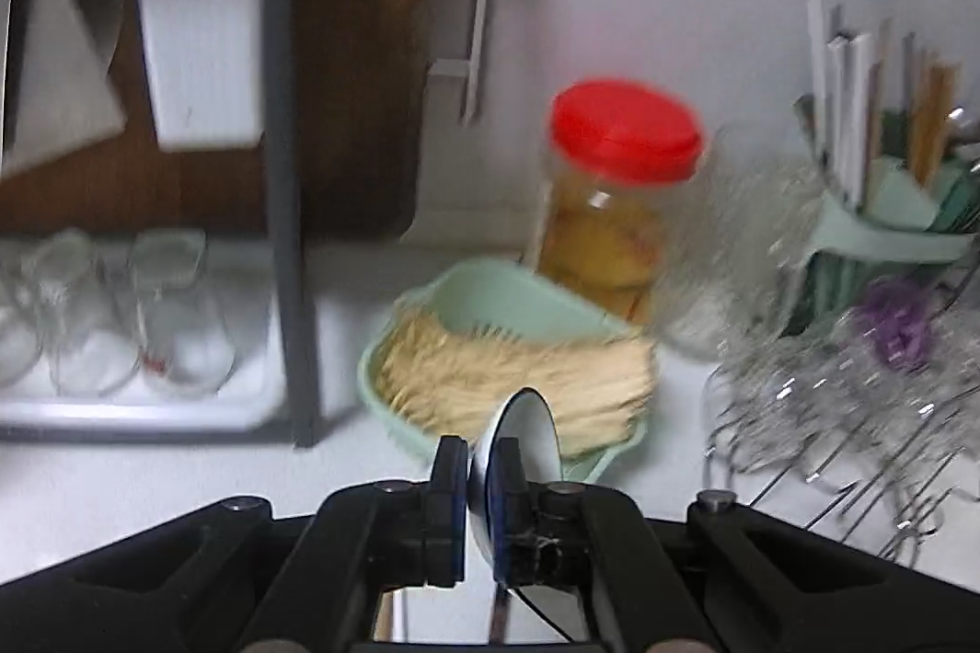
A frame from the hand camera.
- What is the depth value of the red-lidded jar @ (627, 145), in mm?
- 370mm
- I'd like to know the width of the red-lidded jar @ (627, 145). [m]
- 0.076m
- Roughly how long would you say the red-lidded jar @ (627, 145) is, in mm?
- 135mm
